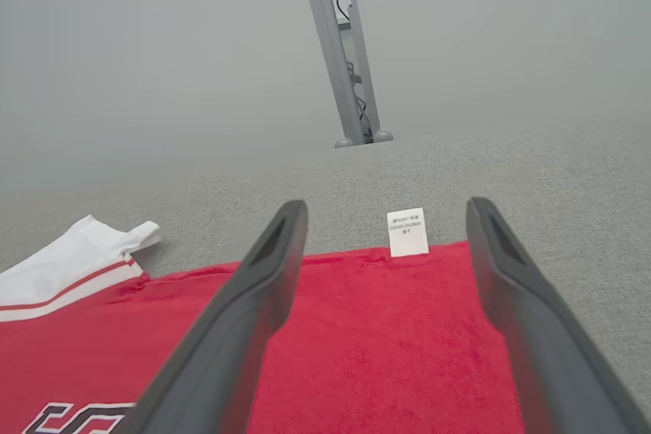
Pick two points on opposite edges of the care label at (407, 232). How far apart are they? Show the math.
Actual size ≈ 3.0 cm
Opposite edges: (404, 210), (410, 255)
Size in pixels = √((410 − 404)² + (255 − 210)²) = 45 px
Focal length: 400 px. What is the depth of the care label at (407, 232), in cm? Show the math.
Depth = focal length × actual size / size in pixels = 400 × 3.0 / 45 = 26.7 cm
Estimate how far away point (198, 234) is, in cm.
33.1
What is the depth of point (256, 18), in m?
0.642
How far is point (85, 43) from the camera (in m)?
0.655
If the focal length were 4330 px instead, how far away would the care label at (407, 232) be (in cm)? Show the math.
Depth = focal length × actual size / size in pixels = 4330 × 3.0 / 45 = 288.7 cm
